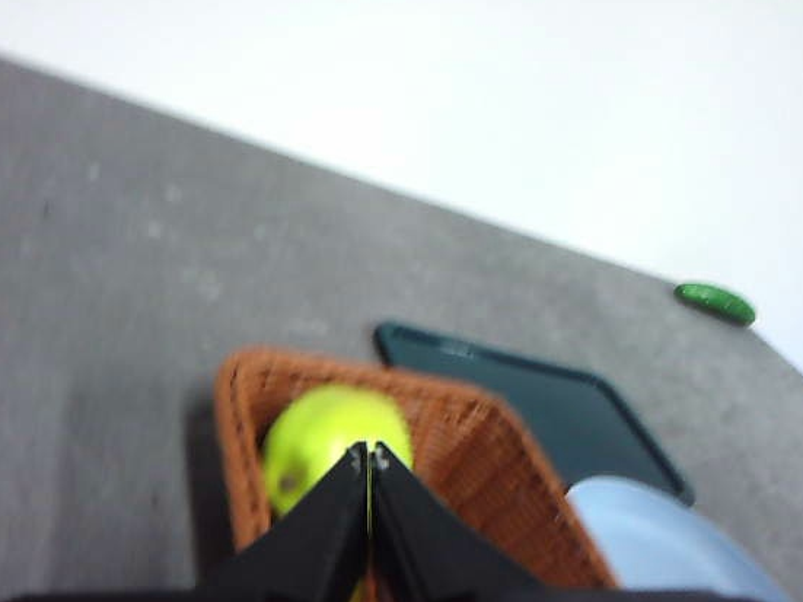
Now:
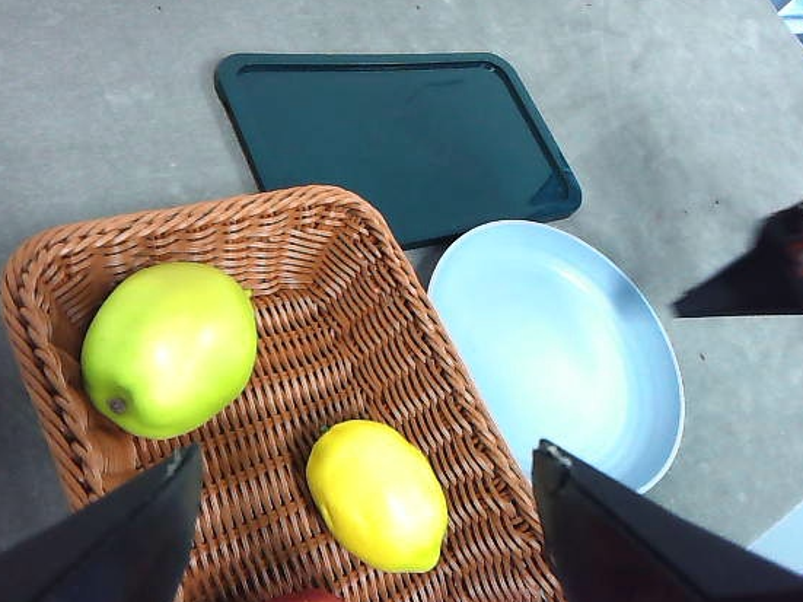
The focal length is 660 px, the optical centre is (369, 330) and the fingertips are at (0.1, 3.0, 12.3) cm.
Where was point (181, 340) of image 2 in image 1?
[354, 431]
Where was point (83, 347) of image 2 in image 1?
[268, 432]
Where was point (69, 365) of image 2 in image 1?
[255, 443]
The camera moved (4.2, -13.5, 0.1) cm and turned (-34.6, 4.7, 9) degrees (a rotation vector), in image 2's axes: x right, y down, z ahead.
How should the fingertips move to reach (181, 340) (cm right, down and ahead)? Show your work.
Same point in image 1: (354, 431)
Lens distortion: small
Corrected for the turn = (354, 431) rotated by (34.6, -4.7, -9) degrees = (277, 17)
Shift in y = 17 − 340 = -323 px
Pixels from centre = 17 − 330 = -313 px
Depth = (focal length × move down − pixels from centre × move ahead) / shift = (660 × (-13.5) − (-313) × 0.1) / (-323) = (-8910 − (-31.3)) / (-323) = -8878.7 / (-323) = 27.5 cm
Right of the camera = (x − centre x) × depth / focal length = (181 − 369) × 27.5 / 660 = -7.8 cm
Down from the camera = (y − centre y) × depth / focal length = (340 − 330) × 27.5 / 660 = 0.4 cm
From the fingertips = (right, down, depth) − fingertips = (-7.8, 0.4, 27.5) − (0.1, 3.0, 12.3) = (-7.9, -2.6, 15.2) cm
Is that point where the fingertips would close? no
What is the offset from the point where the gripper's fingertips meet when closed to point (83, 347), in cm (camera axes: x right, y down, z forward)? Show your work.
Same point in image 1: (268, 432)
Lens distortion: small
Corrected for the turn = (268, 432) rotated by (34.6, -4.7, -9) degrees = (183, 33)
Shift in y = 33 − 347 = -314 px
Pixels from centre = 33 − 330 = -297 px
Depth = (focal length × move down − pixels from centre × move ahead) / shift = (660 × (-13.5) − (-297) × 0.1) / (-314) = (-8910 − (-29.7)) / (-314) = -8880.3 / (-314) = 28.3 cm
Right of the camera = (x − centre x) × depth / focal length = (83 − 369) × 28.3 / 660 = -12.3 cm
Down from the camera = (y − centre y) × depth / focal length = (347 − 330) × 28.3 / 660 = 0.7 cm
From the fingertips = (right, down, depth) − fingertips = (-12.3, 0.7, 28.3) − (0.1, 3.0, 12.3) = (-12.4, -2.3, 16.0) cm
Is that point where the fingertips would close? no
